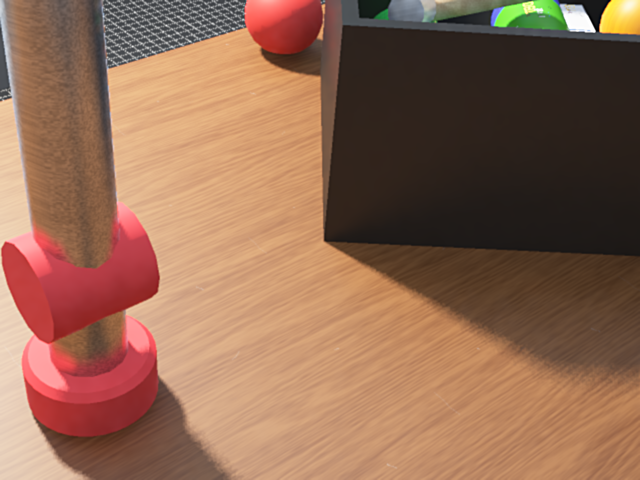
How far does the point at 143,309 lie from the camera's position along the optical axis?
2.097ft

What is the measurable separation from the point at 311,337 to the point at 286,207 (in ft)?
0.462

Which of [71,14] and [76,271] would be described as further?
[76,271]

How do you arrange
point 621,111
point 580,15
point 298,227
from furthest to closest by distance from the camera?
1. point 580,15
2. point 298,227
3. point 621,111

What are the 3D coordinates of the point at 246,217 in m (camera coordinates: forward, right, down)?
(0.725, -0.054, -0.017)

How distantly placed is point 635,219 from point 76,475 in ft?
1.373

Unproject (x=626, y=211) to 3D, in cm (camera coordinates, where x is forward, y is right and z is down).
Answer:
(69.4, 21.7, -2.0)

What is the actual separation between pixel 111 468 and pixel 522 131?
1.108 ft

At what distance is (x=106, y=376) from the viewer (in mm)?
543

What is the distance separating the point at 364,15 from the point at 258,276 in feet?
1.012

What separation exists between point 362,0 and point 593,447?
0.455 metres

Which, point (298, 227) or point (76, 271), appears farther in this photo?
point (298, 227)

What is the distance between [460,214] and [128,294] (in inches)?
10.74

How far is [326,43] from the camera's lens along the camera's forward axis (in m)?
0.808

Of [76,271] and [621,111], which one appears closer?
[76,271]

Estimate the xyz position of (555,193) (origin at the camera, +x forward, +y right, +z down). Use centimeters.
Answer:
(68.4, 16.4, -3.2)

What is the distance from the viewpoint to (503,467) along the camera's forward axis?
0.556 metres

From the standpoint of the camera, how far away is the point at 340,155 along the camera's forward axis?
663mm

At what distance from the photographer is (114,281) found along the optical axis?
50.5 centimetres

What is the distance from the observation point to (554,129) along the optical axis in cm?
65.2

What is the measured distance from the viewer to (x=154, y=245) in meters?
0.692

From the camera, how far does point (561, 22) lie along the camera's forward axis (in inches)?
28.88

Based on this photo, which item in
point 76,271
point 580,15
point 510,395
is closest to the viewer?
point 76,271
